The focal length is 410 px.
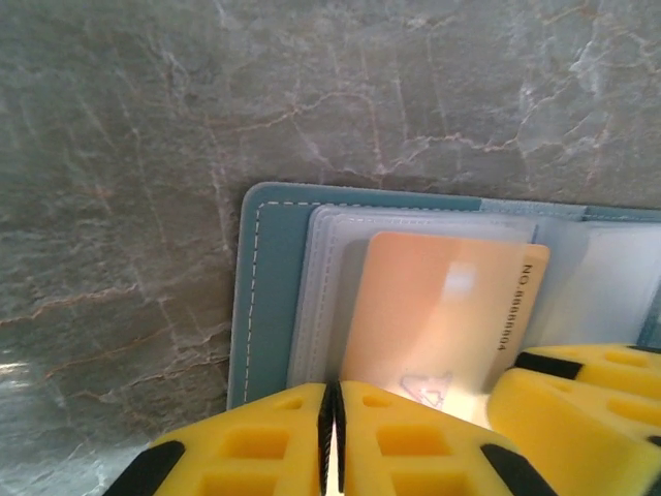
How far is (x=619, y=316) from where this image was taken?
13.9 centimetres

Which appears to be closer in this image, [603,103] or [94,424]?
[94,424]

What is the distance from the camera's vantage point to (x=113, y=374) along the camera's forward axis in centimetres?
8.0

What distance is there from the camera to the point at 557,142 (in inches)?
4.29

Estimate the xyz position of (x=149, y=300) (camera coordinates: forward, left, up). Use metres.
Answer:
(0.078, 0.034, -0.010)

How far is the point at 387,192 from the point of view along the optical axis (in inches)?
3.58

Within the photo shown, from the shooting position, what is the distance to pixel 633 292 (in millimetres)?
138

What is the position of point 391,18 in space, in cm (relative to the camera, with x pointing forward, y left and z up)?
(7.9, -1.3, 4.5)

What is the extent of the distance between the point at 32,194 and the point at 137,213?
0.016 metres

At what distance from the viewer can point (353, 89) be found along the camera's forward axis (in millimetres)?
81

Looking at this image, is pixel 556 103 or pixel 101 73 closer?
pixel 101 73

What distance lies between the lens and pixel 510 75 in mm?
96

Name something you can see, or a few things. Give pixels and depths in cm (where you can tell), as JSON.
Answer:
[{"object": "orange card", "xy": [434, 311], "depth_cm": 9.7}, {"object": "card holder", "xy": [266, 290], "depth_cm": 8.5}, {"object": "clear sleeve", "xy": [325, 300]}]

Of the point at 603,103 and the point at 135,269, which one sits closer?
the point at 135,269

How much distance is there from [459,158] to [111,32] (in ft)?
0.246

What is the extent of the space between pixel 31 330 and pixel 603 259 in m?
0.149

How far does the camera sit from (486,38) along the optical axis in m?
0.090

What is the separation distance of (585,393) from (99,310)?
0.342 ft
